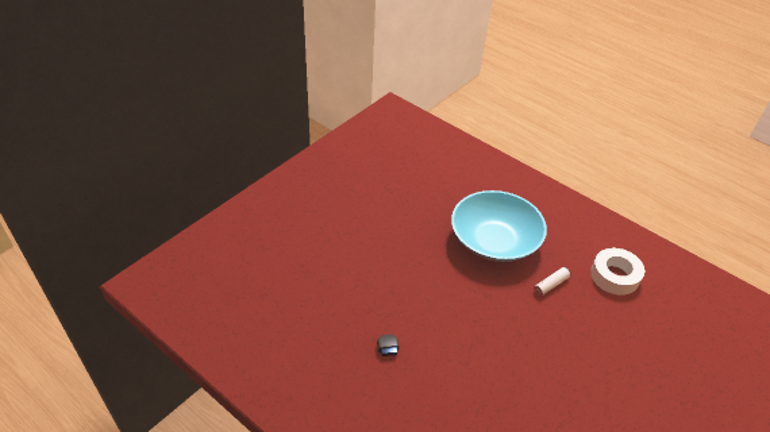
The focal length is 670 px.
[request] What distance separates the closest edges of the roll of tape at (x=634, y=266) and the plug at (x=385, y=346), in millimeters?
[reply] 261 millimeters
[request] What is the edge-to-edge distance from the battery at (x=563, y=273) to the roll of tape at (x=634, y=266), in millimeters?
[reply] 29 millimeters
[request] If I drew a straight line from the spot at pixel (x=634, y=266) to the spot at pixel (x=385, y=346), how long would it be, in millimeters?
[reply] 325 millimeters
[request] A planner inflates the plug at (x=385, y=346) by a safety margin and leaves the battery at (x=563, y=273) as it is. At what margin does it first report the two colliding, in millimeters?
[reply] 183 millimeters
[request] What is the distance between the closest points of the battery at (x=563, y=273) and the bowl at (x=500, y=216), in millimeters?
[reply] 34 millimeters
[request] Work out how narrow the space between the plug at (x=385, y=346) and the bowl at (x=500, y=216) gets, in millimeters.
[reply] 148 millimeters
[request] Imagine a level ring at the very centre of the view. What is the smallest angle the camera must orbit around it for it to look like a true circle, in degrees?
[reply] 45 deg
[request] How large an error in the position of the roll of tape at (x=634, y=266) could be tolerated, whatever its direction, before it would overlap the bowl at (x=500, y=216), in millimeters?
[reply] 66 millimeters
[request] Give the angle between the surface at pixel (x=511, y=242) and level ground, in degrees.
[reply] 1 deg
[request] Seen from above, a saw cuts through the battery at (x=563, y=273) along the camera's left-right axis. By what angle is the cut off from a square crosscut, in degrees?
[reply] 49 deg
